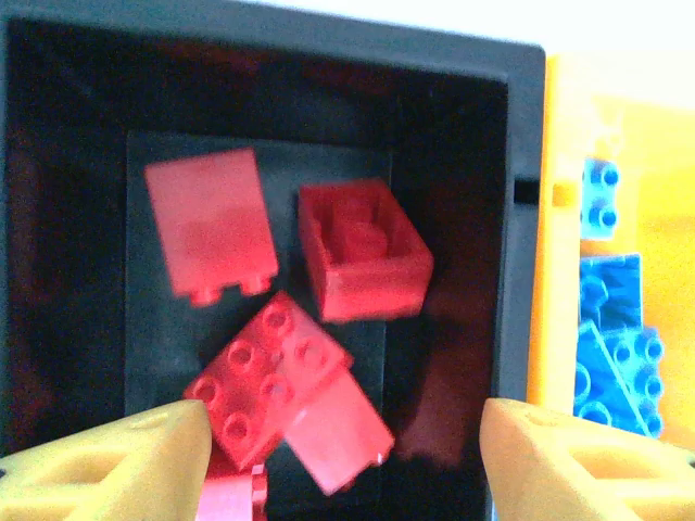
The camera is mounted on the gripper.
How far must the jaws travel forward to reach the level of the yellow-orange bin seen at column 668, row 216? [cm] Round it. Don't use digits.
=> Ten centimetres
what sideways move puts the gripper in line with the yellow-orange bin seen at column 668, row 216? [cm] Round it. Don't use digits.
=> Fourteen centimetres to the right
From the hand camera, give the yellow-orange bin seen at column 668, row 216's vertical offset from the gripper centerline. [cm] Round it. Don't use digits.
=> One centimetre up
